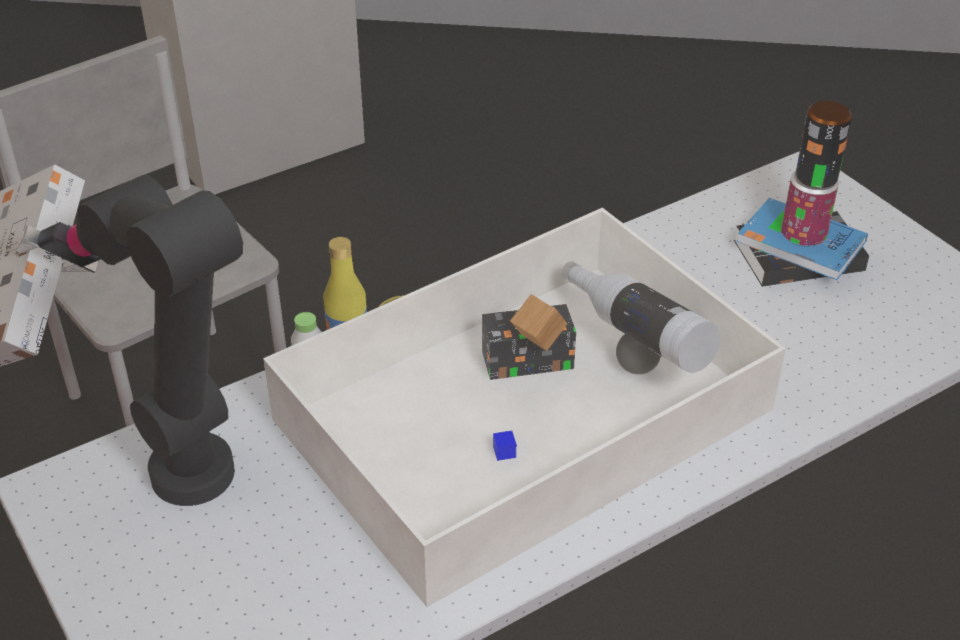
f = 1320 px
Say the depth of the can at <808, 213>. It's 7 feet away.
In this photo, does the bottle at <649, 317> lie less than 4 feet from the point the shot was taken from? No.
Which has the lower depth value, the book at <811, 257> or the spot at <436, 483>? Looks like the spot at <436, 483>.
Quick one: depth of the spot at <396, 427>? Its depth is about 6 feet.
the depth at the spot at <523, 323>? The spot at <523, 323> sits about 6 feet away.
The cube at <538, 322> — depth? It's 6 feet away.
